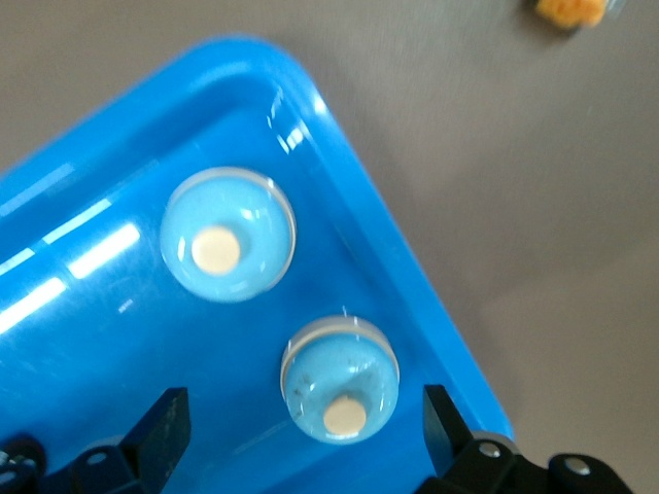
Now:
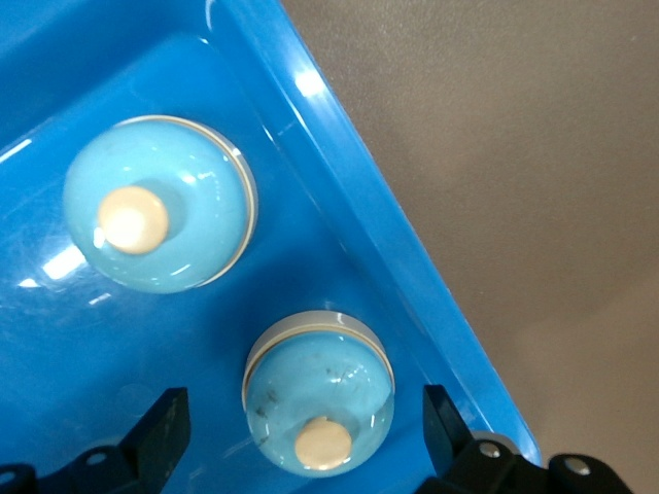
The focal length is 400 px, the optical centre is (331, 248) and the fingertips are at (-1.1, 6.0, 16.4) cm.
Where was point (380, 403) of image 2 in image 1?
[388, 388]
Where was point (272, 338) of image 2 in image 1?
[305, 335]
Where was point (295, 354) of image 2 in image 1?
[323, 349]
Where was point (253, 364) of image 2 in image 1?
[291, 356]
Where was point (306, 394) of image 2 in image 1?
[332, 379]
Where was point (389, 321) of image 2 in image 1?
[395, 324]
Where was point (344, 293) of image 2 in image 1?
[358, 300]
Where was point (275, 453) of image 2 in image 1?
[307, 424]
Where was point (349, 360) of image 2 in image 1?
[364, 354]
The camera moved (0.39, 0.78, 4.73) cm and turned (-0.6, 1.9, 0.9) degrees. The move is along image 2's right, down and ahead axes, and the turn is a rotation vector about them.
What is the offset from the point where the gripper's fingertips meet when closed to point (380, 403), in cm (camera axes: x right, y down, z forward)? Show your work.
In image 1: (388, 388)
Lens distortion: small
Without the rotation = (388, 388) rotated by (0.6, -1.9, -0.9) degrees = (376, 382)
Shift in y = 382 − 403 = -21 px
Pixels from centre = 382 − 248 = 134 px
Depth = (focal length × move down − pixels from centre × move ahead) ÷ shift = (400 × 0.78 − 134 × 4.73) ÷ (-21) = (312 − 633.82) ÷ (-21) = -321.82 ÷ (-21) = 15.3 cm
Right of the camera = (x − centre x) × depth ÷ focal length = (380 − 331) × 15.3 ÷ 400 = 1.9 cm
Down from the camera = (y − centre y) × depth ÷ focal length = (403 − 248) × 15.3 ÷ 400 = 5.9 cm
Offset = (right, down, depth) − fingertips = (1.9, 5.9, 15.3) − (-1.1, 6.0, 16.4) = (3.0, -0.1, -1.1) cm
Between the fingers? maybe
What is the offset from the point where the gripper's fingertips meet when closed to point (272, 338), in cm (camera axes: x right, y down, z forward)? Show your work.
In image 1: (305, 335)
Lens distortion: small
Without the rotation = (305, 335) rotated by (0.6, -1.9, -0.9) degrees = (293, 331)
Shift in x = 293 − 272 = 21 px
Pixels from centre = 293 − 331 = -38 px
Depth = (focal length × move right − pixels from centre × move ahead) ÷ shift = (400 × 0.39 − (-38) × 4.73) ÷ 21 = (156 − (-179.74)) ÷ 21 = 335.74 ÷ 21 = 16.0 cm
Right of the camera = (x − centre x) × depth ÷ focal length = (272 − 331) × 16.0 ÷ 400 = -2.4 cm
Down from the camera = (y − centre y) × depth ÷ focal length = (338 − 248) × 16.0 ÷ 400 = 3.6 cm
Offset = (right, down, depth) − fingertips = (-2.4, 3.6, 16.0) − (-1.1, 6.0, 16.4) = (-1.3, -2.4, -0.4) cm
Between the fingers? no
